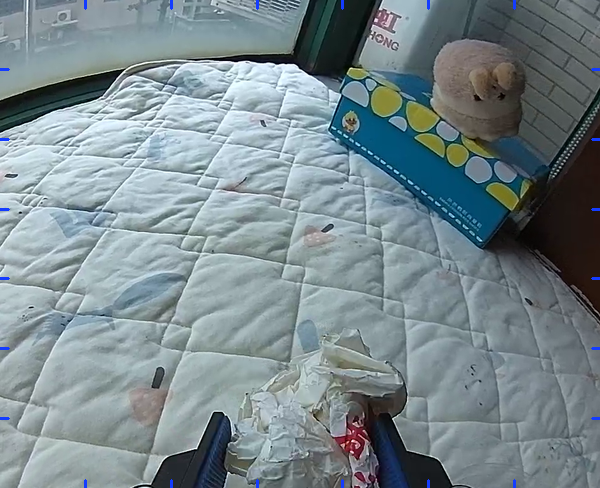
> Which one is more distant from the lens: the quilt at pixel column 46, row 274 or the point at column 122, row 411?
the quilt at pixel column 46, row 274
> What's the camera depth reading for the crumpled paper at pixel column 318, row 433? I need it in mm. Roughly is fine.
approx. 94 mm
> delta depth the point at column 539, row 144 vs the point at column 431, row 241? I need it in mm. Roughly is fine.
approx. 588 mm
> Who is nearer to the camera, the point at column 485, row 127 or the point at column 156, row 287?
the point at column 156, row 287
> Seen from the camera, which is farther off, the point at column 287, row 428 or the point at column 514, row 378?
the point at column 514, row 378
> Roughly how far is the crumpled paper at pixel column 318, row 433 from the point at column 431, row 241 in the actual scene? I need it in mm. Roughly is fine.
approx. 286 mm
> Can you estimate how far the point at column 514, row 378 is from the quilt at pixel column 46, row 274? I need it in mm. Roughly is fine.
approx. 348 mm
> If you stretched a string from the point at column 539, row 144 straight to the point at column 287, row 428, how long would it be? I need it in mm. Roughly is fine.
approx. 1137 mm
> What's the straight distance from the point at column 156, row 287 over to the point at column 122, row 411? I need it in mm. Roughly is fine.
approx. 86 mm
